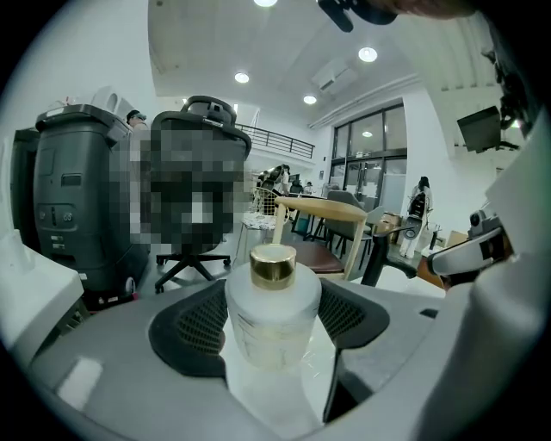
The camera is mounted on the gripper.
The distance separating the surface at (231, 330) and the surface at (250, 114) is roughly 7047 mm.
For the surface at (328, 260) versus the surface at (231, 330), the deeper object is the surface at (328, 260).
Measured from the camera, the surface at (348, 137) is 4660 mm away.
From the camera's viewpoint, the farther of the surface at (331, 138) and the surface at (300, 314) is the surface at (331, 138).
From the lens, the surface at (358, 287) is about 61 mm away.
Looking through the camera, the surface at (250, 114) is about 5028 mm away.
